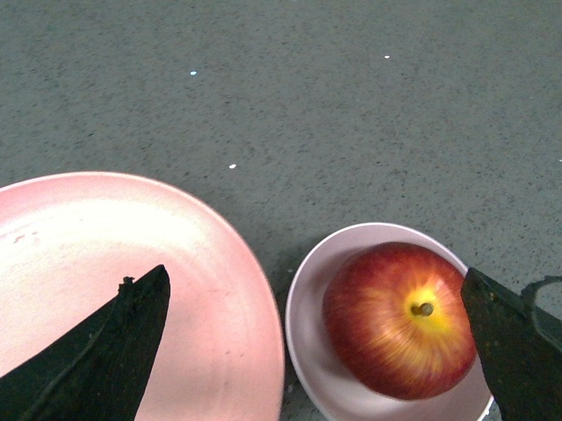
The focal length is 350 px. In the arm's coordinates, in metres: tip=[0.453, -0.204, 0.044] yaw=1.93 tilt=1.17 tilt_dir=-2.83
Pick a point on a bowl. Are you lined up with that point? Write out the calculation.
Bowl: at (340, 396)
Going straight down, the gripper lands at: (274, 369)
Offset right in the image ≈ 0.035 m
Offset up in the image ≈ -0.012 m
Image right, in the arm's axes = (cos(yaw), sin(yaw)) = (cos(1.93), sin(1.93)) = (-0.352, 0.936)
Image up, in the arm's axes = (-sin(yaw), cos(yaw)) = (-0.936, -0.352)
Move = offset right × image right + offset up × image up = 0.035 × (-0.352, 0.936) + (-0.012) × (-0.936, -0.352) = (-0.001, 0.037) m
New position = tip + move = (0.453, -0.204) + (-0.001, 0.037) = (0.452, -0.167) m
Length of the move = √((-0.001)² + 0.037²) = 0.037 m
Lined up (within 0.02 m)? 0.037 ≥ 0.02, so no
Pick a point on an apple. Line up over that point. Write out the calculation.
Apple: at (395, 316)
Going straight down, the gripper lands at: (274, 369)
Offset right in the image ≈ 0.050 m
Offset up in the image ≈ 0.014 m
Image right, in the arm's axes = (cos(yaw), sin(yaw)) = (cos(1.93), sin(1.93)) = (-0.352, 0.936)
Image up, in the arm's axes = (-sin(yaw), cos(yaw)) = (-0.936, -0.352)
Move = offset right × image right + offset up × image up = 0.050 × (-0.352, 0.936) + 0.014 × (-0.936, -0.352) = (-0.031, 0.042) m
New position = tip + move = (0.453, -0.204) + (-0.031, 0.042) = (0.422, -0.162) m
Length of the move = √((-0.031)² + 0.042²) = 0.052 m
Lined up already (within 0.02 m)? 0.052 ≥ 0.02, so no
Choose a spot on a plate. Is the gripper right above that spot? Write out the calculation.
Plate: at (79, 231)
Going straight down, the gripper lands at: (274, 369)
Offset right in the image ≈ -0.125 m
Offset up in the image ≈ 0.076 m
Image right, in the arm's axes = (cos(yaw), sin(yaw)) = (cos(1.93), sin(1.93)) = (-0.352, 0.936)
Image up, in the arm's axes = (-sin(yaw), cos(yaw)) = (-0.936, -0.352)
Move = offset right × image right + offset up × image up = -0.125 × (-0.352, 0.936) + 0.076 × (-0.936, -0.352) = (-0.027, -0.144) m
New position = tip + move = (0.453, -0.204) + (-0.027, -0.144) = (0.426, -0.348) m
Length of the move = √((-0.027)² + (-0.144)²) = 0.147 m
Lined up (within 0.02 m)? 0.147 ≥ 0.02, so no
